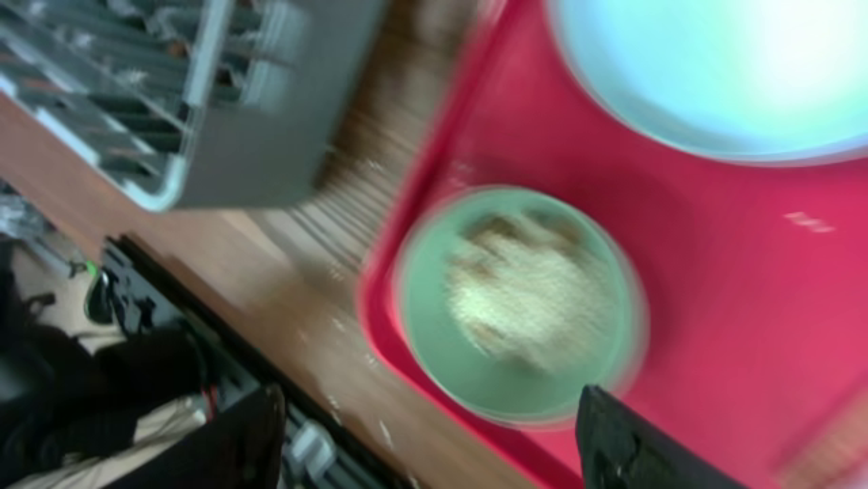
What advance is still needed to bring the fingertips level with the red serving tray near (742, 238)? Give it in inches. Just the number. 4.8
How far to the side of the end effector does the red serving tray lie? Give it in inches. 5.9 to the right
